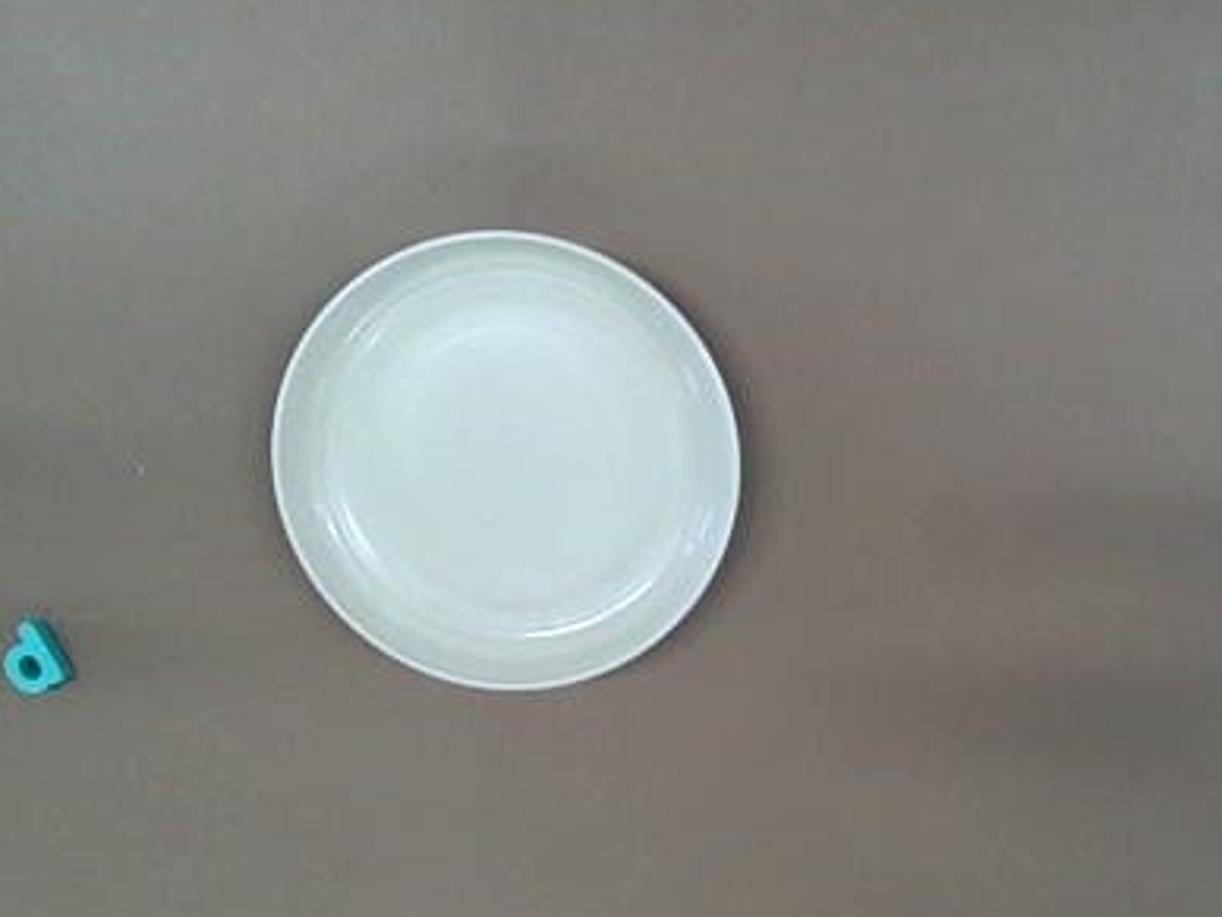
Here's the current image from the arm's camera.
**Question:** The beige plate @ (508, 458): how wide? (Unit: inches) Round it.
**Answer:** about 8in

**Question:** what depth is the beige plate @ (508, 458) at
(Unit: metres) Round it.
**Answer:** about 0.54m

